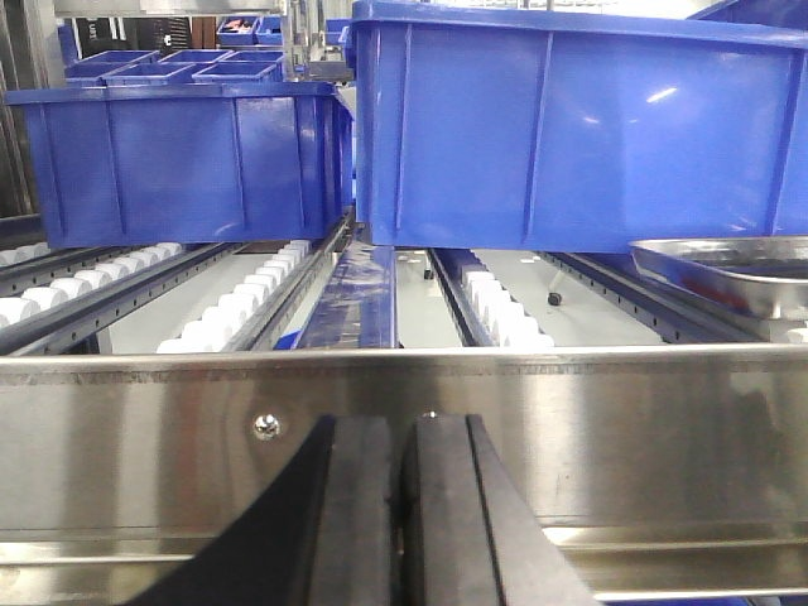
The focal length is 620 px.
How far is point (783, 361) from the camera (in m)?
0.225
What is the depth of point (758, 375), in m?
0.225
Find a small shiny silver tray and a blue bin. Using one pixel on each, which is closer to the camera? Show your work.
Small shiny silver tray: at (741, 261), depth ≈ 44.8 cm
Blue bin: at (200, 163), depth ≈ 68.0 cm
Compare the depths: 44.8 < 68.0
Closer to the camera: small shiny silver tray
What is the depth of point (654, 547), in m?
0.229
